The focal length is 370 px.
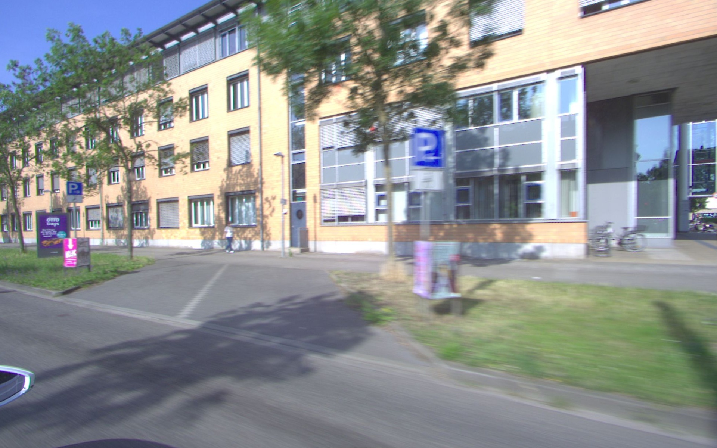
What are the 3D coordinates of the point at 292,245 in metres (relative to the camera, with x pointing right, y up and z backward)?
(-3.62, -0.76, -19.82)

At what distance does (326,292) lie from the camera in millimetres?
8416

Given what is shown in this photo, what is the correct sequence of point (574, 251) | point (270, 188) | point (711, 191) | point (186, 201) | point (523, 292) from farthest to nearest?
1. point (711, 191)
2. point (186, 201)
3. point (270, 188)
4. point (574, 251)
5. point (523, 292)

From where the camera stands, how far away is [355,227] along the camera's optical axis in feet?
57.1

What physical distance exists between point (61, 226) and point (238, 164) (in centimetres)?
969

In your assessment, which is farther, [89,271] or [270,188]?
[270,188]

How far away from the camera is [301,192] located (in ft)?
64.8

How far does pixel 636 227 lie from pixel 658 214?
0.93 m

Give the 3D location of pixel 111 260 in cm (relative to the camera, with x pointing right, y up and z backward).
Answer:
(-1096, -127, -1622)

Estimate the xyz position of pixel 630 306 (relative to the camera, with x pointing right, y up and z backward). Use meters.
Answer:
(4.70, -1.26, -6.34)

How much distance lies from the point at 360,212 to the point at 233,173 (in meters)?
9.21

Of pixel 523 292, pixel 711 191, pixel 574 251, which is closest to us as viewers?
pixel 523 292

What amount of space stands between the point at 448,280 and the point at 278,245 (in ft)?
51.2

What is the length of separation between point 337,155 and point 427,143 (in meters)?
12.7

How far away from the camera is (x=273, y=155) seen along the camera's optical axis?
66.4 ft

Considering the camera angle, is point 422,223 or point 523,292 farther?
point 422,223

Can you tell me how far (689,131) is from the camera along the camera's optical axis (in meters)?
23.3

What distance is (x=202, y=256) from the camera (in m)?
18.0

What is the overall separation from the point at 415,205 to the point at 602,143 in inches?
347

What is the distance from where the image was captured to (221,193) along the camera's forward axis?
74.2 feet

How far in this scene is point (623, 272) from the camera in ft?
33.0

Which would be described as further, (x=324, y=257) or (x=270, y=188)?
(x=270, y=188)

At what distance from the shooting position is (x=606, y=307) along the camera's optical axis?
646cm
